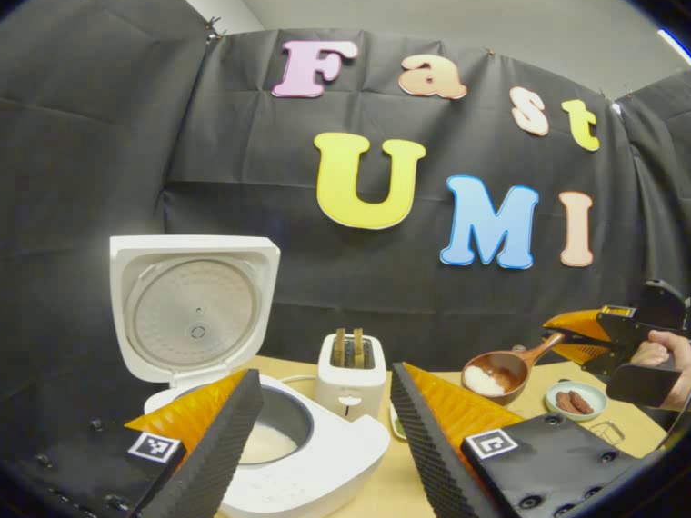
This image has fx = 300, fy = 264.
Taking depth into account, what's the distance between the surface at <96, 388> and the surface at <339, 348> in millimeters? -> 798
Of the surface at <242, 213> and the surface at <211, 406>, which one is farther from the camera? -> surface at <242, 213>
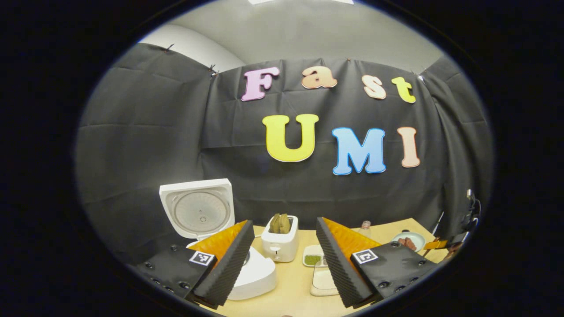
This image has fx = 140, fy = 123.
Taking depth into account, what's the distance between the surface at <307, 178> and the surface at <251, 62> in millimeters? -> 2901
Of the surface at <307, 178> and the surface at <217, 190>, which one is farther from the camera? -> surface at <307, 178>
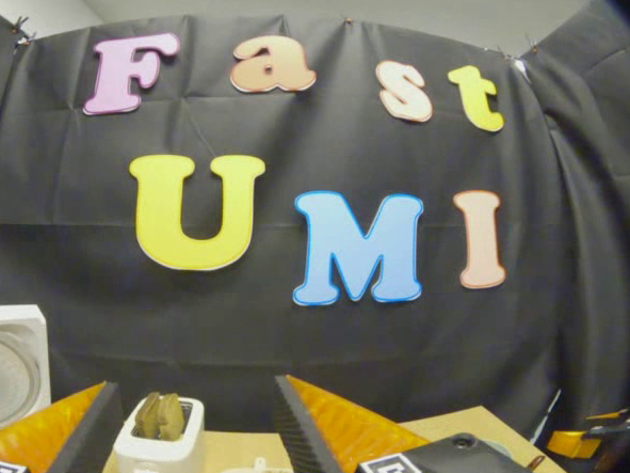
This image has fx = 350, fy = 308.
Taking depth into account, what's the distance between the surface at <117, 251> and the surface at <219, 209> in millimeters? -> 300
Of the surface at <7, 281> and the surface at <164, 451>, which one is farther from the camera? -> surface at <7, 281>
